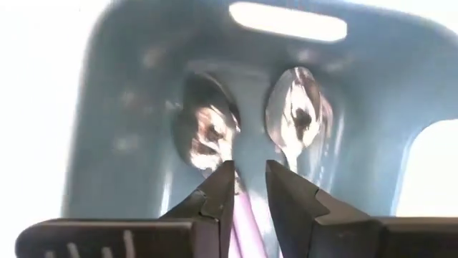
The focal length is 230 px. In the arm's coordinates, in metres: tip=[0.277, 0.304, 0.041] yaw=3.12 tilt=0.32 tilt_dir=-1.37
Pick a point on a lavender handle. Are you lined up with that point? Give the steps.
Lavender handle: at (245, 216)
Where the gripper would land: (251, 158)
Offset right in the image ≈ -0.004 m
Offset up in the image ≈ -0.036 m
Image right, in the arm's axes = (cos(yaw), sin(yaw)) = (cos(3.12), sin(3.12)) = (-1.000, 0.022)
Image up, in the arm's axes = (-sin(yaw), cos(yaw)) = (-0.022, -1.000)
Move = offset right * image right + offset up * image up = -0.004 * (-1.000, 0.022) + (-0.036) * (-0.022, -1.000) = (0.005, 0.036) m
Goal = tip + move = (0.277, 0.304) + (0.005, 0.036) = (0.282, 0.340) m
Length of the move = sqrt(0.005^2 + 0.036^2) = 0.036 m
Lined up (within 0.02 m)? 0.036 >= 0.02, so no
